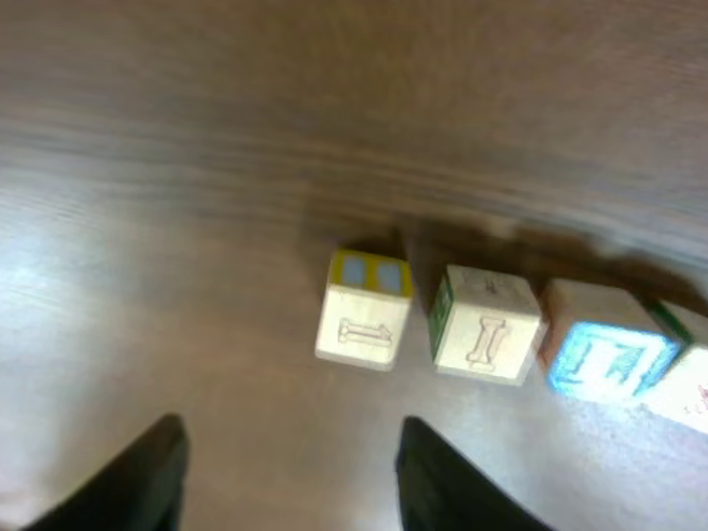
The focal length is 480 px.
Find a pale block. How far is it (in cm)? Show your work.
Pixel: (486, 322)
Edges: (476, 378), (495, 274)
Size in the image = √((495 - 476)² + (378 - 274)²) = 106 px
Actual size ≈ 4.1 cm
Depth = focal length · actual size / size in the image = 480 · 4.1 / 106 = 18.6 cm
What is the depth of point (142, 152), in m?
0.199
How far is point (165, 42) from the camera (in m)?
0.178
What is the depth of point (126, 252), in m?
0.223
